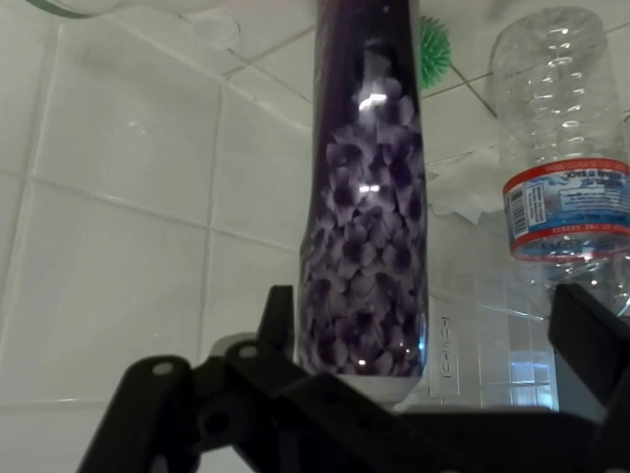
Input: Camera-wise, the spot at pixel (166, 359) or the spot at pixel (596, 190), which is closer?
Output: The spot at pixel (166, 359)
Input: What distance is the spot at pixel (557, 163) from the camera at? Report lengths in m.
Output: Approximately 0.247 m
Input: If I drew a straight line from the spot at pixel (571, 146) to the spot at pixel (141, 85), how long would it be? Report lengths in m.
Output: Approximately 0.250 m
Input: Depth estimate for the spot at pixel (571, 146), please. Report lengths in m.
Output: Approximately 0.249 m
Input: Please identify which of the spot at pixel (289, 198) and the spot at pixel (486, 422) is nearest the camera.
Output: The spot at pixel (486, 422)
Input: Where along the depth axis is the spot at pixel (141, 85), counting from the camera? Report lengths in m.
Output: Approximately 0.299 m
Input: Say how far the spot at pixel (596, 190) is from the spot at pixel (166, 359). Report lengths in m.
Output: Approximately 0.222 m
